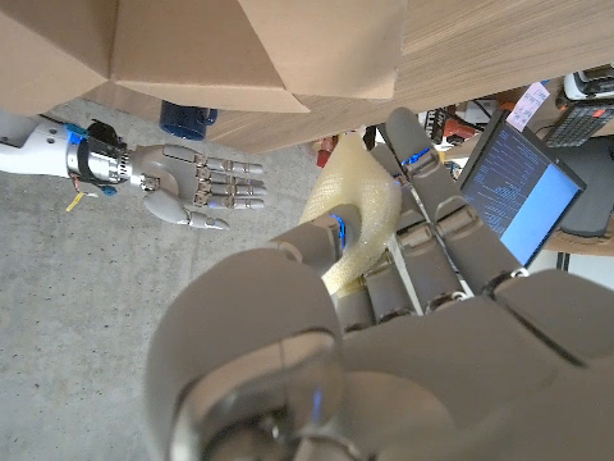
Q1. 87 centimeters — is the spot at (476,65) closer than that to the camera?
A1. Yes

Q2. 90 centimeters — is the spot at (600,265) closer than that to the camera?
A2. No

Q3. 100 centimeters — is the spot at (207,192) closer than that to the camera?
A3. Yes

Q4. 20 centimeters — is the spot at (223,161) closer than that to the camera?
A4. No

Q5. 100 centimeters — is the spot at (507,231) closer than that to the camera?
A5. Yes

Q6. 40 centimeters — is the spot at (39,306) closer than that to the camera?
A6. No

